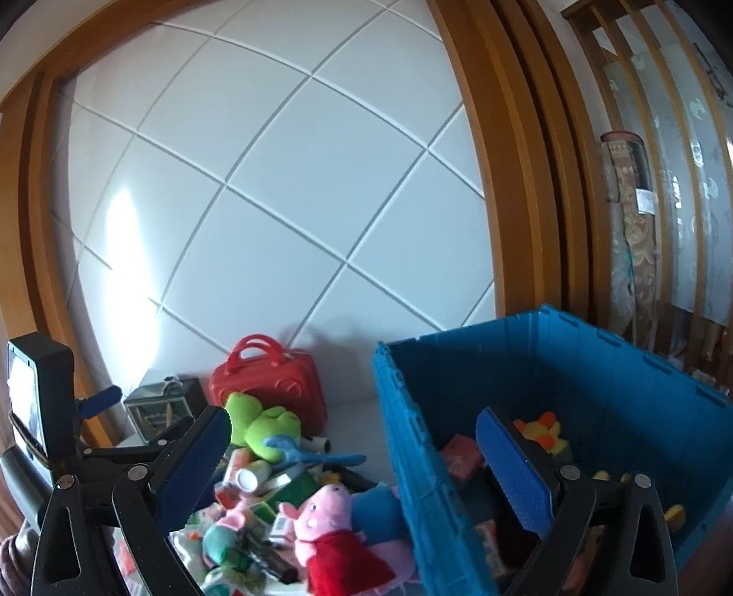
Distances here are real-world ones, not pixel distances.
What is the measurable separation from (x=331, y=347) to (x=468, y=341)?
43.0 cm

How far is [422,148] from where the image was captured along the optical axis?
0.796 m

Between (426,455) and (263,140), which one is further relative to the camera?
(263,140)

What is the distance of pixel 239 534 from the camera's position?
0.353 m

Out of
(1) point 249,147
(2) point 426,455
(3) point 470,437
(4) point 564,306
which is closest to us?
(2) point 426,455

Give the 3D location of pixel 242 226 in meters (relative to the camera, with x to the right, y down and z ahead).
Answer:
(-0.344, -0.204, 0.770)

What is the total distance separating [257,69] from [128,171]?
0.510 m

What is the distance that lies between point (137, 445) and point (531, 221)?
1.470 meters

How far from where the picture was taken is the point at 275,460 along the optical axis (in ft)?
1.861

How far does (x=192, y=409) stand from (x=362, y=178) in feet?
2.747

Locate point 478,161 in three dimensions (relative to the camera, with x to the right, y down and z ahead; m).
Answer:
(0.349, -0.430, 0.822)

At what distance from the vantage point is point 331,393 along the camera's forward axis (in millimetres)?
902

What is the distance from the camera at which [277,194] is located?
76.9cm

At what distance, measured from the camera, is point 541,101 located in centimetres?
67.1

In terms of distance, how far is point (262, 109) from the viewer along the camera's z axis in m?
0.707

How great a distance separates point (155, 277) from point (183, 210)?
22.4 centimetres

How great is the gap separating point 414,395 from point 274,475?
1.152 feet

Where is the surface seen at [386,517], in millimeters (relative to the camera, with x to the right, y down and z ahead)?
(34, 325, 360)

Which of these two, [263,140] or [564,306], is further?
[564,306]

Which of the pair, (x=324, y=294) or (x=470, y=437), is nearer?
(x=470, y=437)

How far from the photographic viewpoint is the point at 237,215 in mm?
763

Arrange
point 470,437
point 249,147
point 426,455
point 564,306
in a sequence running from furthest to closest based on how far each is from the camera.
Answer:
point 564,306 → point 249,147 → point 470,437 → point 426,455

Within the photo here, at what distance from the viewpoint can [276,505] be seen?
41.7cm
